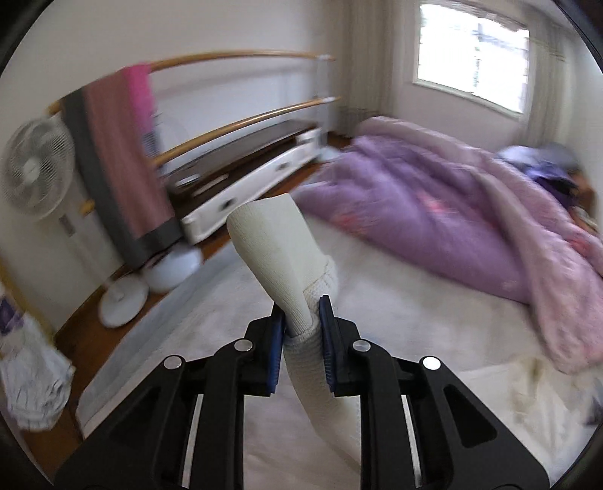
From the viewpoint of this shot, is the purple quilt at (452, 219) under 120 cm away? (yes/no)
Yes
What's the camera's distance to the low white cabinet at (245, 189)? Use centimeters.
137.3
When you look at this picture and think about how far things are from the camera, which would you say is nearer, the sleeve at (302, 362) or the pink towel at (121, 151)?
sleeve
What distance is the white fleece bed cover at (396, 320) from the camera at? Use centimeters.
43.8
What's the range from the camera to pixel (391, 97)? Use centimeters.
210.1
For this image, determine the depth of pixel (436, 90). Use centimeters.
183.4
